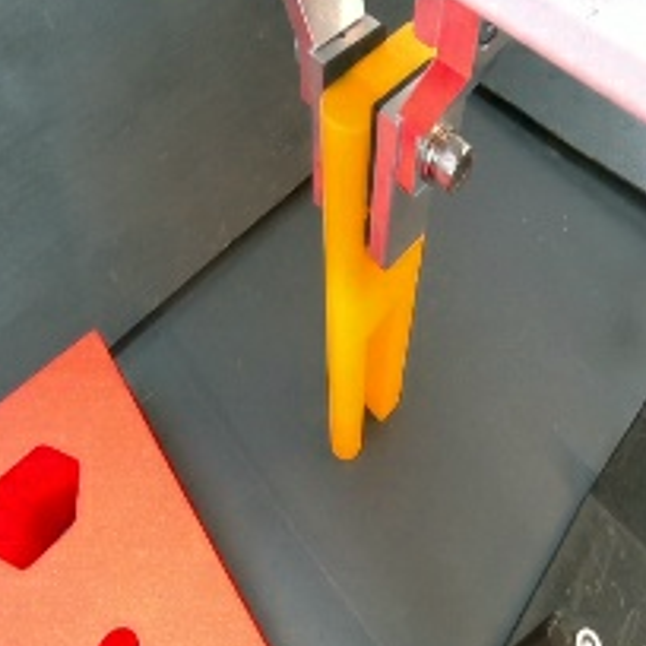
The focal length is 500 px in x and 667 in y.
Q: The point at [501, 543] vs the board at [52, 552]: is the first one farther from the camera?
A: Yep.
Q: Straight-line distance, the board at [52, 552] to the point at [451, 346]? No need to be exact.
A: About 192 mm.
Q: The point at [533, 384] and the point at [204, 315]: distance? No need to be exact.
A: About 179 mm.
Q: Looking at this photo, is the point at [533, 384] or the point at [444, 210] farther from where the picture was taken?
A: The point at [444, 210].
